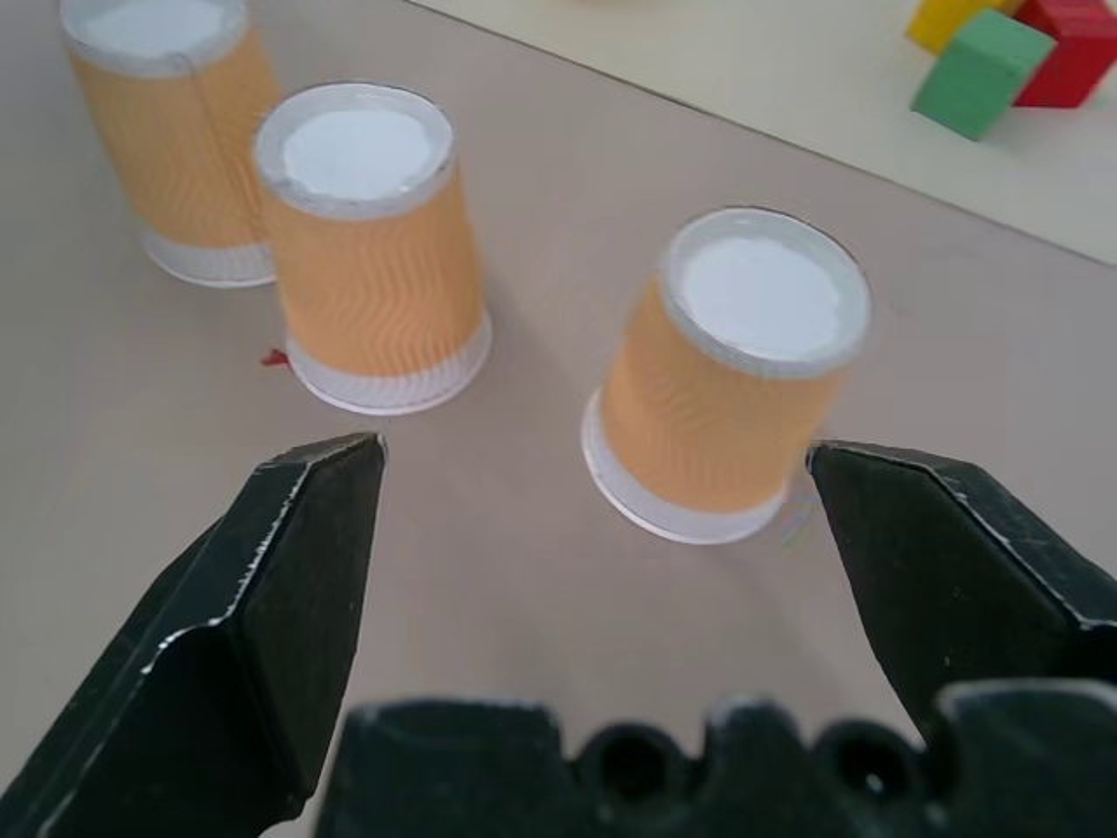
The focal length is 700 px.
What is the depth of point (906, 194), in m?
0.33
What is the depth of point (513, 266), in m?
0.28
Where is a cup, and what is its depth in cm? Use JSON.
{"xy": [751, 322], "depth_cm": 16.8}
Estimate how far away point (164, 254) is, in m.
0.26
